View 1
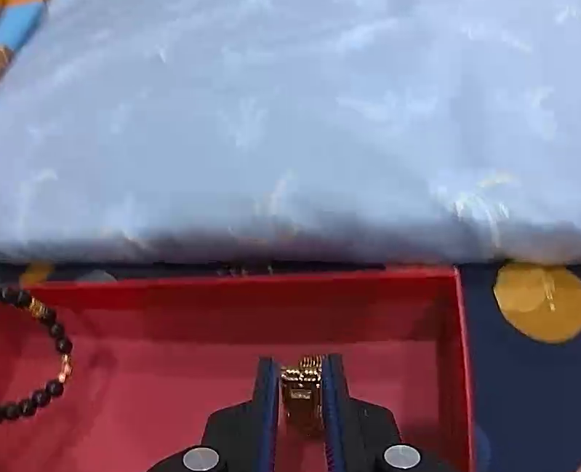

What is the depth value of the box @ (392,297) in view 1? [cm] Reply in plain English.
Measured from the camera, the box @ (392,297) in view 1 is 15.6 cm away.
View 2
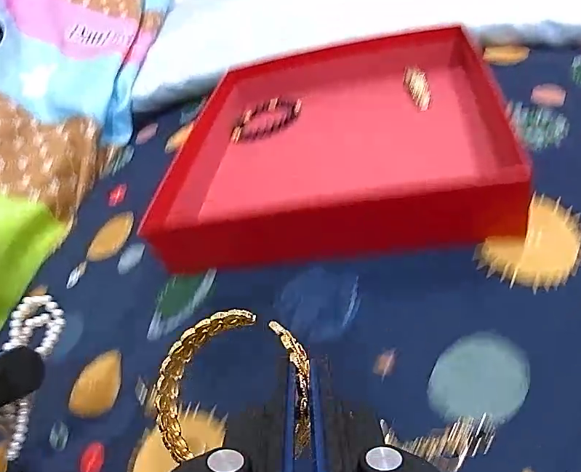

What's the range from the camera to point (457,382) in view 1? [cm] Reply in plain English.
The camera sees point (457,382) in view 1 at a depth of 13.2 cm.
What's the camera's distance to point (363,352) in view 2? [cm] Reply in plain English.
The estimated depth of point (363,352) in view 2 from the camera is 23.1 cm.
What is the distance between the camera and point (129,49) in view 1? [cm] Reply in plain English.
In camera coordinates, point (129,49) in view 1 has a depth of 36.0 cm.
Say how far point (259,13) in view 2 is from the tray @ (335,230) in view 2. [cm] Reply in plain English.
The real-world distance between point (259,13) in view 2 and the tray @ (335,230) in view 2 is approximately 46.2 cm.
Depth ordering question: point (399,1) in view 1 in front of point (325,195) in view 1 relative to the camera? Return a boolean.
false
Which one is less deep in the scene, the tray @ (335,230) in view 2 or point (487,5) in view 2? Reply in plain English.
Between the tray @ (335,230) in view 2 and point (487,5) in view 2, the lens is nearest to the tray @ (335,230) in view 2.
